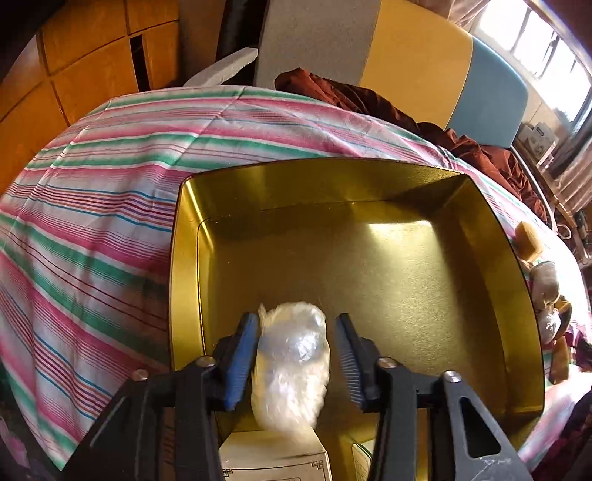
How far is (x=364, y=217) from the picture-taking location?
0.196 m

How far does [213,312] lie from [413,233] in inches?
7.36

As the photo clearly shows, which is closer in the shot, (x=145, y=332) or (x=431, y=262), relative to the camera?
(x=145, y=332)

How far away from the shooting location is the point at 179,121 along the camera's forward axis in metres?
0.248

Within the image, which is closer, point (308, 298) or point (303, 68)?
point (308, 298)

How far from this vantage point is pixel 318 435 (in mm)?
116

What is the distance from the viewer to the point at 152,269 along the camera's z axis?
0.516ft

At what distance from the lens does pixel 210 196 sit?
155 millimetres

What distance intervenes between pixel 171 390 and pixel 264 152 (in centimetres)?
23.1

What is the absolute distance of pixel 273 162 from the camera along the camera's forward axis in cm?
14.7

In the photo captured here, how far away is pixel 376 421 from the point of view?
12.2 cm

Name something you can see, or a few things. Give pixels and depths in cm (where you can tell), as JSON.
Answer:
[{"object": "striped cloth", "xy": [93, 203]}, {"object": "gold tin", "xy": [370, 259], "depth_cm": 17.8}]

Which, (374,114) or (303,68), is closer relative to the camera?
(374,114)

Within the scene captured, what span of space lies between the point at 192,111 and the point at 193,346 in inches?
12.65

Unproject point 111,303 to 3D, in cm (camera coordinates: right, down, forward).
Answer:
(-14.8, 3.6, 13.8)

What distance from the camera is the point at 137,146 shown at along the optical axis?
0.224 metres

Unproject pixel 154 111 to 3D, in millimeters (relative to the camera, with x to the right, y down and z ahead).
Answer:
(-233, -246, 266)

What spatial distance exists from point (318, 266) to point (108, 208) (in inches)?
8.79
